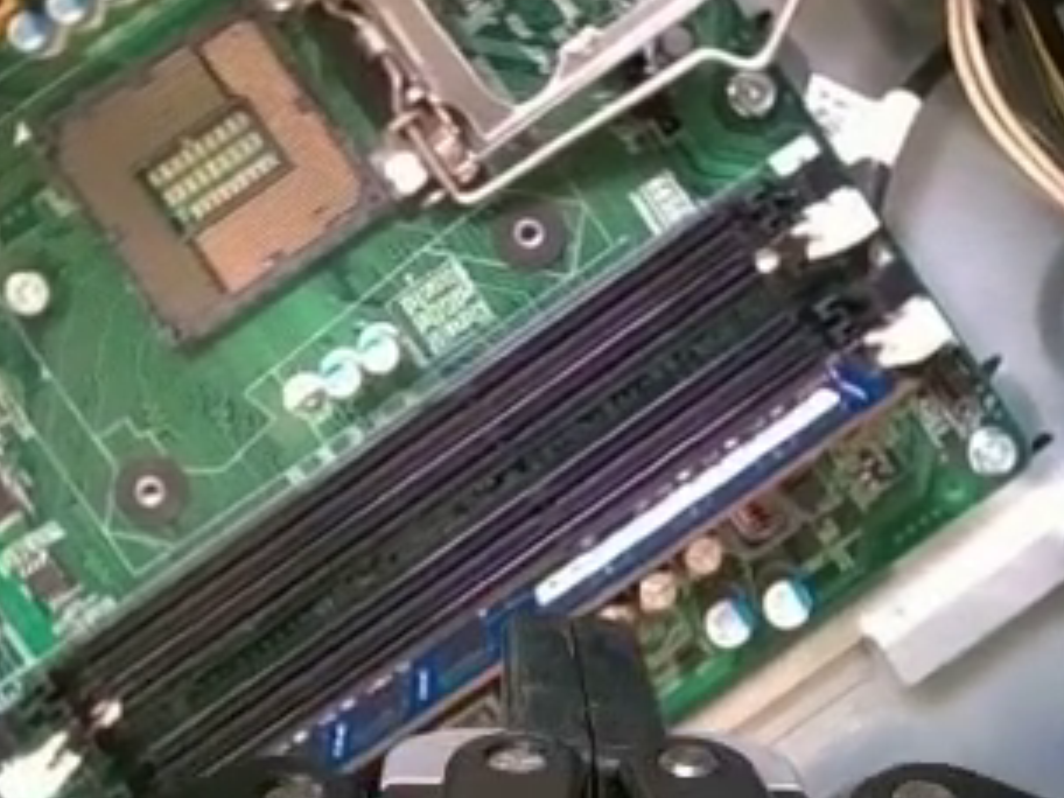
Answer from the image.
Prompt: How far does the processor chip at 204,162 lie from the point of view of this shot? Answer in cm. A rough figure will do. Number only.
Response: 22

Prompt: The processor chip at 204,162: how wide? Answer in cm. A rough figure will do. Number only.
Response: 4

